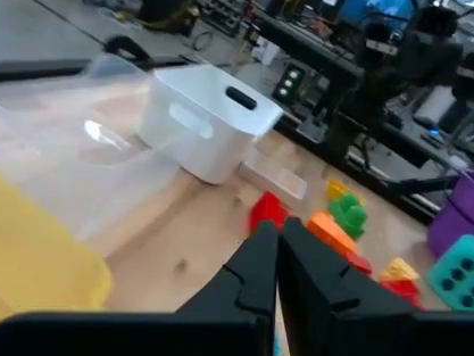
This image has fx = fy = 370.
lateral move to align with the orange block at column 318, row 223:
right by 78 millimetres
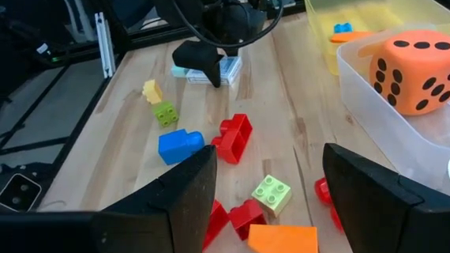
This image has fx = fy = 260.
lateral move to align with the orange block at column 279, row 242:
right by 15 millimetres
